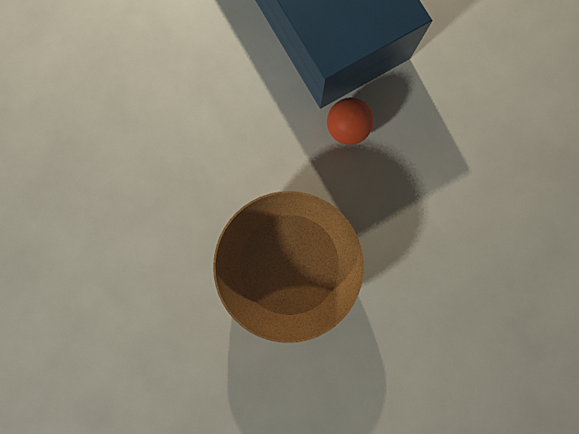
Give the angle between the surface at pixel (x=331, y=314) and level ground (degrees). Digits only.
71
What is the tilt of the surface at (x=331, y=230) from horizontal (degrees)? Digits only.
61
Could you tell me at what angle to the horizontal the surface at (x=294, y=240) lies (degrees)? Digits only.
0
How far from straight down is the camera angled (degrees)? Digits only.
5
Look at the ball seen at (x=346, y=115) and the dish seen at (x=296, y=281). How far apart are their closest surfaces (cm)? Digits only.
5.8
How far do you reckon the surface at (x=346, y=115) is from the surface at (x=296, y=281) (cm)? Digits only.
14.5
